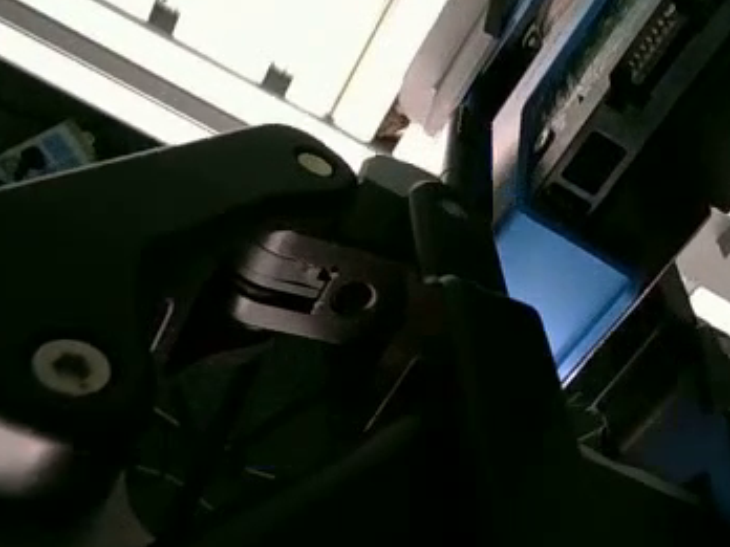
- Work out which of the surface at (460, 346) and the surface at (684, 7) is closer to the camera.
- the surface at (460, 346)
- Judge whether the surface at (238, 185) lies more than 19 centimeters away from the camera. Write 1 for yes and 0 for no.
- 0
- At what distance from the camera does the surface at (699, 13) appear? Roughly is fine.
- around 11 centimeters
